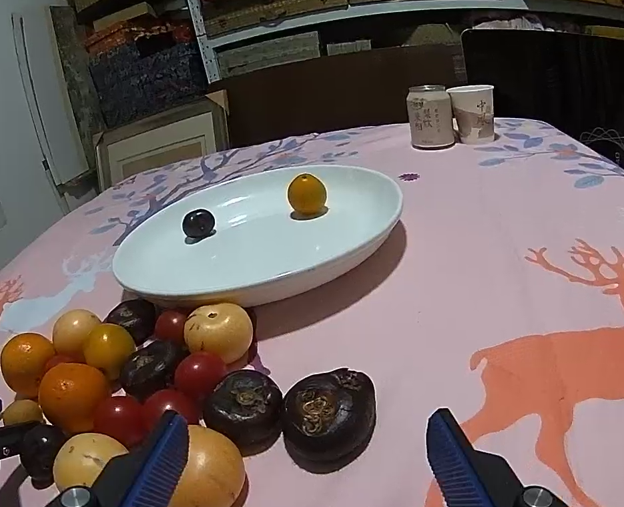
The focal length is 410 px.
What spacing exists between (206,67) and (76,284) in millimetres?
1327

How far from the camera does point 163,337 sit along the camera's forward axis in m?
0.25

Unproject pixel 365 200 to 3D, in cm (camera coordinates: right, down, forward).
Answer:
(5.0, -5.1, 38.6)

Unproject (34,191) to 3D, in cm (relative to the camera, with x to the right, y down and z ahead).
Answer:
(-110.5, -29.0, 136.9)

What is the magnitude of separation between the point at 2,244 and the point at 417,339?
61.88 inches

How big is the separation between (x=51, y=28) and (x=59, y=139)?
0.53m

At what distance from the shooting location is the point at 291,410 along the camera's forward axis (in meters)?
0.17

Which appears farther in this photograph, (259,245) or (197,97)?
(197,97)

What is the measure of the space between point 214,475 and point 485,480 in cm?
11.0

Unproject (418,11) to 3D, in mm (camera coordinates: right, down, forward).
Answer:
(377, -887, 1263)

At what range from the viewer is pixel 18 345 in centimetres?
22.9

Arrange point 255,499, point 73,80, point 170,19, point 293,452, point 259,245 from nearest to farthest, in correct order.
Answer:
point 255,499
point 293,452
point 259,245
point 73,80
point 170,19

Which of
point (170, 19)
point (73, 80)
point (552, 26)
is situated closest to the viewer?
point (552, 26)

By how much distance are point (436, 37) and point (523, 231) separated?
4.229ft

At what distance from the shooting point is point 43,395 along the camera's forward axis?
0.625 feet

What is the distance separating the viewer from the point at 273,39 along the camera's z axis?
139.6 cm

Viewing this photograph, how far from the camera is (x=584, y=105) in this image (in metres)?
1.09

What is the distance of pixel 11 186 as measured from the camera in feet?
4.15

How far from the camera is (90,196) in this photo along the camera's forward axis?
65.84 inches

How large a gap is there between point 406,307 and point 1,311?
437 mm

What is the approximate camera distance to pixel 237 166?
0.67m

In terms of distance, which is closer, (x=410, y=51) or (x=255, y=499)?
(x=255, y=499)

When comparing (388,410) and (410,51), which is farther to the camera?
(410,51)
